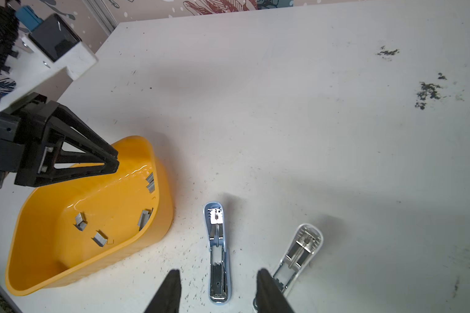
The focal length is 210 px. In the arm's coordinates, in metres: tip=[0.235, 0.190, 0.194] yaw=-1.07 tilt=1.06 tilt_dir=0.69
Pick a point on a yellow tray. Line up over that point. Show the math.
Yellow tray: pixel (55, 253)
Going straight down, the gripper lands at: (266, 290)
Gap right in the image ≈ -0.338 m
Gap up in the image ≈ 0.056 m
Image right, in the arm's axes = (cos(yaw), sin(yaw)) = (cos(-1.07), sin(-1.07)) = (0.480, -0.877)
Image up, in the arm's axes = (-sin(yaw), cos(yaw)) = (0.877, 0.480)
Move = gap right · image right + gap up · image up = -0.338 · (0.480, -0.877) + 0.056 · (0.877, 0.480) = (-0.113, 0.323) m
Target = tip + move = (0.235, 0.190) + (-0.113, 0.323) = (0.122, 0.513) m
Length of the move = √((-0.113)² + 0.323²) = 0.342 m
Lined up already (within 0.02 m)? 0.342 ≥ 0.02, so no
